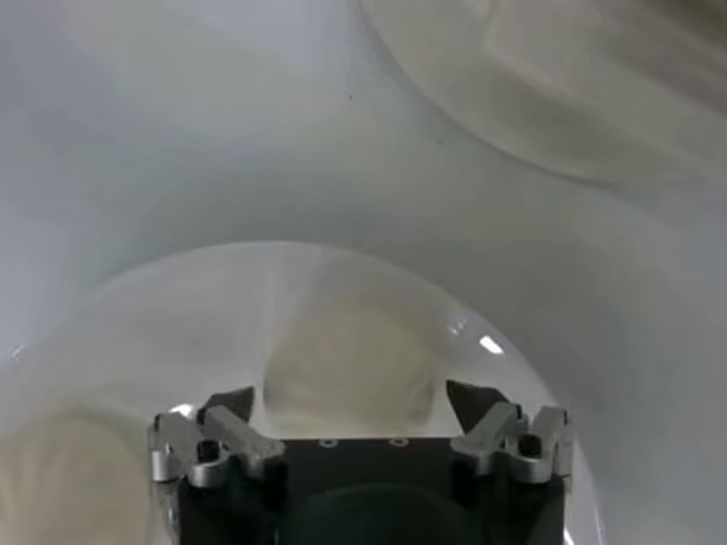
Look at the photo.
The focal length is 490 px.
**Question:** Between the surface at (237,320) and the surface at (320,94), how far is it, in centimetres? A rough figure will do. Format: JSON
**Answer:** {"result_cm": 13}

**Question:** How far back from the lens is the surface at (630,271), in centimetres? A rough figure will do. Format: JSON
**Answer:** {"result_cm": 27}

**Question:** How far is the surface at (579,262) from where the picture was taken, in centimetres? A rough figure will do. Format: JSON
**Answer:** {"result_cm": 27}

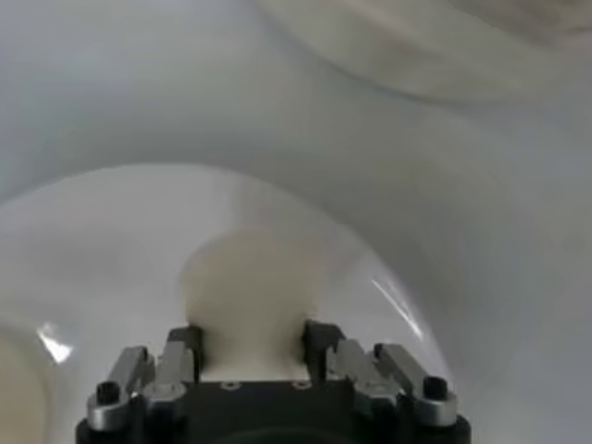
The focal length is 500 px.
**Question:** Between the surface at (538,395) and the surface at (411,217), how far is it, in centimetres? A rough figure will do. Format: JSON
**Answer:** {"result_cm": 13}

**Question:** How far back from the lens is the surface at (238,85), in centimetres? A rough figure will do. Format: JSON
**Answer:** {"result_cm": 28}

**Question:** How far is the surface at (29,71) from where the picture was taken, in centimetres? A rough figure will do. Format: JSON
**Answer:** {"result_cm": 26}

